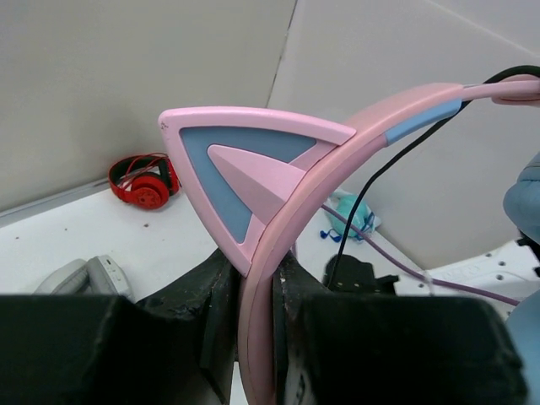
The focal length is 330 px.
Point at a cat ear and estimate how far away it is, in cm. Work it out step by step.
Location: (245, 177)
Opposite edges: (178, 109), (290, 195)
Size in pixels = √((290 − 178)² + (195 − 109)²) = 141 px
Real size ≈ 3.9 cm
Depth = focal length × real size / size in pixels = 330 × 3.9 / 141 = 9.1 cm
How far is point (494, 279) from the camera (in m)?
0.426
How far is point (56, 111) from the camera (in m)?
0.635
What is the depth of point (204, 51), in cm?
78.6
